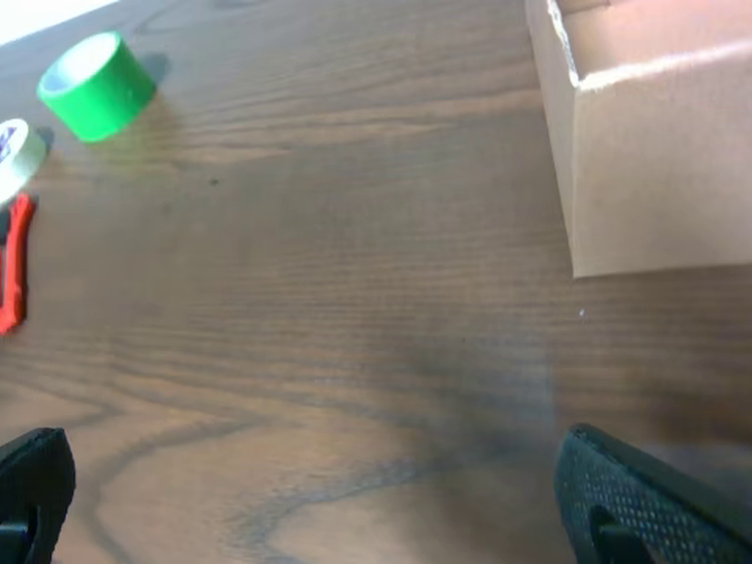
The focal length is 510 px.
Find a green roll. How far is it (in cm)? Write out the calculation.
Pixel: (97, 86)
Opposite edges: (63, 120), (132, 54)
Apparent size = sqrt((132 - 63)^2 + (120 - 54)^2) = 95 px
True size ≈ 8.1 cm
Distance from the camera = focal length * true size / apparent size = 510 * 8.1 / 95 = 43.5 cm
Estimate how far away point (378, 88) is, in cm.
33.4
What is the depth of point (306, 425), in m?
0.223
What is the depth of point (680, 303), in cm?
19.1
